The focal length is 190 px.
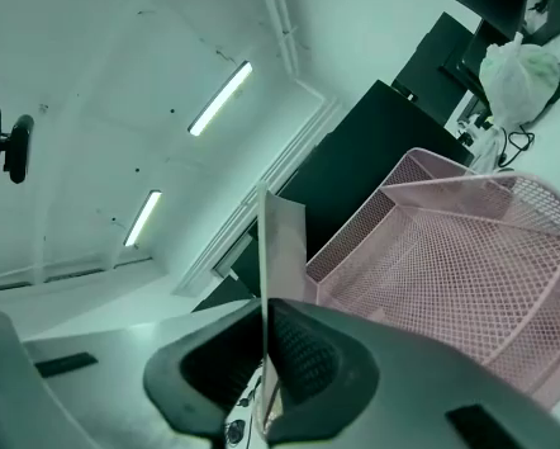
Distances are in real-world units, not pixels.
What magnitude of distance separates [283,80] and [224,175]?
1.950 meters

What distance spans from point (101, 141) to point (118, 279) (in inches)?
98.99

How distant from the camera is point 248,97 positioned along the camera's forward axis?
262.6 centimetres

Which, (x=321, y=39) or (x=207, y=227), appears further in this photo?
(x=207, y=227)

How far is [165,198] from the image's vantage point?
2943mm

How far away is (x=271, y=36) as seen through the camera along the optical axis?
2000 mm

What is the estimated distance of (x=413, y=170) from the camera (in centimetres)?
29.6

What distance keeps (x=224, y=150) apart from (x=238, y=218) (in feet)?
3.986

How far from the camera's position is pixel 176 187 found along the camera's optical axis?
2952mm

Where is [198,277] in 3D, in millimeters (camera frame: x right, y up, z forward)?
(-1609, -1075, 3628)

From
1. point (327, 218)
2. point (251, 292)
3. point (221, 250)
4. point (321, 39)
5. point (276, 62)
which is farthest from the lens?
point (221, 250)

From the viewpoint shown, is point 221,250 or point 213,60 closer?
point 213,60

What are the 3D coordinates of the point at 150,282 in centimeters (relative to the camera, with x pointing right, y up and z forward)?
(-250.7, -119.2, 329.2)

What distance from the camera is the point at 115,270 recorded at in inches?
113.67

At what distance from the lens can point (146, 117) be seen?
1.745 meters

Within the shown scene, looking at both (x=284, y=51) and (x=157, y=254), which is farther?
(x=157, y=254)

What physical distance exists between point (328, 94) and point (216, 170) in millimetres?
2239

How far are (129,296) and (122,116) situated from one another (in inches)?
114.85

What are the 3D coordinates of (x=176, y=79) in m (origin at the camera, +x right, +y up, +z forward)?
(-1.201, 1.648, 1.660)

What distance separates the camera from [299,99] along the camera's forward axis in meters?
2.613

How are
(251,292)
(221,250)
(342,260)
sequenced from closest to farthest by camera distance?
1. (342,260)
2. (251,292)
3. (221,250)

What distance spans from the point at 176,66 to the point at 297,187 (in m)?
2.313

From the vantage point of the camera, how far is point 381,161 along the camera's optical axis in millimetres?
380
